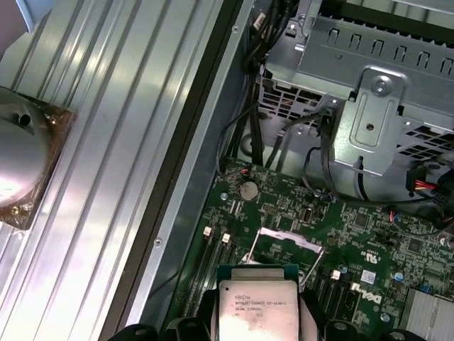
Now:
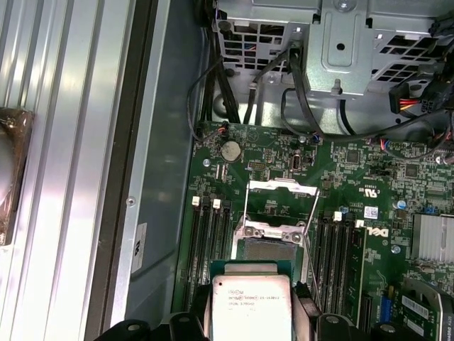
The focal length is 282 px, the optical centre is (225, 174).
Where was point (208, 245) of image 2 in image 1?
[209, 274]
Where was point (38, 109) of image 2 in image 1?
[81, 111]
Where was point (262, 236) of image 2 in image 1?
hidden
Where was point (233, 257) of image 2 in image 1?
hidden
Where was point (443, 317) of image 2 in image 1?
out of view
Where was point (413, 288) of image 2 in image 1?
out of view
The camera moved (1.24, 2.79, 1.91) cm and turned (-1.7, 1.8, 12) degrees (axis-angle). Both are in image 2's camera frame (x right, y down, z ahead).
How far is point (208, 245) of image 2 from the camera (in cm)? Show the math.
Match in image 1: (209, 274)
Lens distortion: small
With the camera's turn undone = (209, 274) rotated by (1.7, -1.8, -12) degrees = (220, 267)
Parallax in y = 267 - 245 = 22 px
Pixels from centre = 267 - 174 = 93 px
Depth = (focal length * move down - pixels from centre * move ahead) / parallax = (282 * 2.79 - 93 * 1.91) / 22 = (786.78 - 177.63) / 22 = 609.15 / 22 = 27.7 cm
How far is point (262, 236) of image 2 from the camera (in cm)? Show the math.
Match in image 1: hidden, so can't triangulate
Estimated depth ~ 27.6 cm
